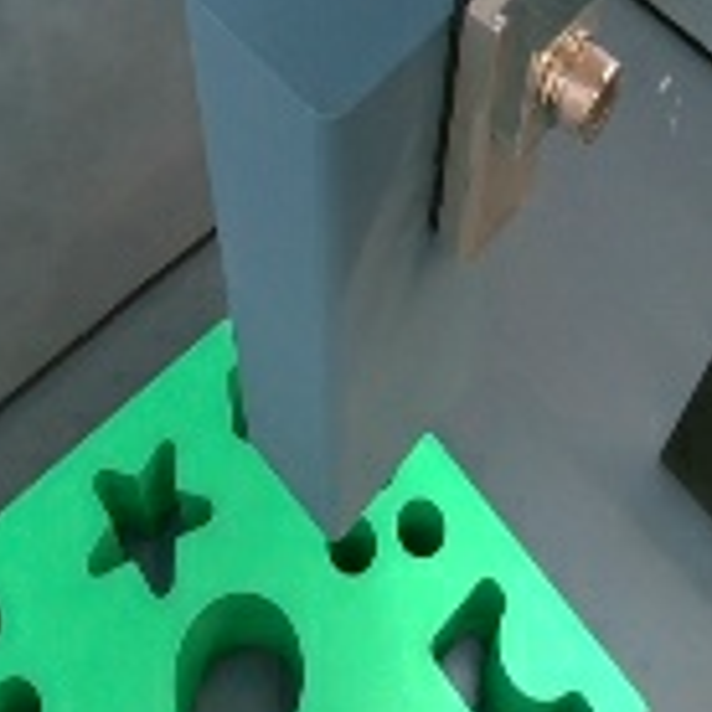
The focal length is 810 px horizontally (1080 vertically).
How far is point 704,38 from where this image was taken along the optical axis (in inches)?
23.04

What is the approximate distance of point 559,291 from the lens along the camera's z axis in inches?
19.07

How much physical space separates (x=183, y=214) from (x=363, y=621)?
22.7 cm

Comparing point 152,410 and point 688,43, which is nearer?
point 152,410

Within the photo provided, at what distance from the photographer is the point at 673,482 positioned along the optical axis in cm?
43.3

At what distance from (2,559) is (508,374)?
268 mm

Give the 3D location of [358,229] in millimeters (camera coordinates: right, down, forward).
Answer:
(0, -14, 121)

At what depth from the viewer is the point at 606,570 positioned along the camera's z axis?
410 millimetres

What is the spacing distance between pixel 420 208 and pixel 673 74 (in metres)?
0.51

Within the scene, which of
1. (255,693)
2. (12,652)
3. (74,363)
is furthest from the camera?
(74,363)

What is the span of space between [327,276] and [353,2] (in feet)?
0.10

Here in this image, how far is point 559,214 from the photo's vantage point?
1.670ft

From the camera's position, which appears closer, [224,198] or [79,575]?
[224,198]

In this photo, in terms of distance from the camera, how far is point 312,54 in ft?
0.35

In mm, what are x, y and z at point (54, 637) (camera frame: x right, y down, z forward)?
(-124, 87, 335)

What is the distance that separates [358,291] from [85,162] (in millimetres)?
347

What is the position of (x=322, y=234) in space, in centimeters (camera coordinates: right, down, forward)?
(-0.5, -1.3, 11.8)

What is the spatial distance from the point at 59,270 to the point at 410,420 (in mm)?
314

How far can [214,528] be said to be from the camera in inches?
14.07

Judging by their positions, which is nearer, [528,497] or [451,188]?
[451,188]

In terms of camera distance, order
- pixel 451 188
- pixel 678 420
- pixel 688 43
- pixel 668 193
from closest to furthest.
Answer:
pixel 451 188
pixel 678 420
pixel 668 193
pixel 688 43

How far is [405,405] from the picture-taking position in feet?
0.57

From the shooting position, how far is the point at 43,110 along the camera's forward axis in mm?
417
